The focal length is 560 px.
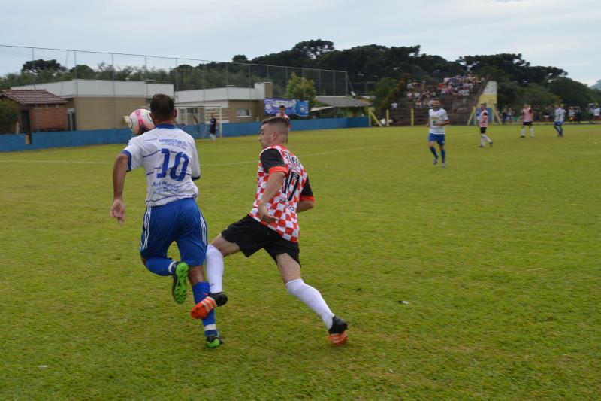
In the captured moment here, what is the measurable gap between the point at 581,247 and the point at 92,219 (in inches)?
293

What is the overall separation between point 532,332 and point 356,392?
1672 mm

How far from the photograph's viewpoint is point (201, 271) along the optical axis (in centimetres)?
428

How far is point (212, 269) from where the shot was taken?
4406 mm

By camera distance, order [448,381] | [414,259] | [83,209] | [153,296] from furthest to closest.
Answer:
[83,209], [414,259], [153,296], [448,381]

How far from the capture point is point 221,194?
12.2m

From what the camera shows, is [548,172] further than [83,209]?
Yes

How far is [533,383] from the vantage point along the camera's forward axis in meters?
3.49

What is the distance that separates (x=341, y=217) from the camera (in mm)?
9266

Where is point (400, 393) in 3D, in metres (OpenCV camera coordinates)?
(0.61, 1.17, 3.41)

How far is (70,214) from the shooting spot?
32.8 feet

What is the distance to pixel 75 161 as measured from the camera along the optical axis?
2284cm

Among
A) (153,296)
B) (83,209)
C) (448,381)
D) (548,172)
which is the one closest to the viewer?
(448,381)

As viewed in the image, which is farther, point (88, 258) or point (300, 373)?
point (88, 258)

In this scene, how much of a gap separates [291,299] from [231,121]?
1823 inches

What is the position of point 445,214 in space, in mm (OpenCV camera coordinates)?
(2383, 235, 9211)

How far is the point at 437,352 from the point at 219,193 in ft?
29.0

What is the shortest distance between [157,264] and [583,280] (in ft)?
13.5

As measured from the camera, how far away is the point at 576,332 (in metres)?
4.25

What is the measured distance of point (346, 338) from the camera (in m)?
4.20

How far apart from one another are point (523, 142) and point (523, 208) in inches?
794

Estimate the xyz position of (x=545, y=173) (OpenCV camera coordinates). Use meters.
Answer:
(6.52, -0.72, 14.86)

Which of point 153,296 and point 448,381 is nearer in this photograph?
point 448,381
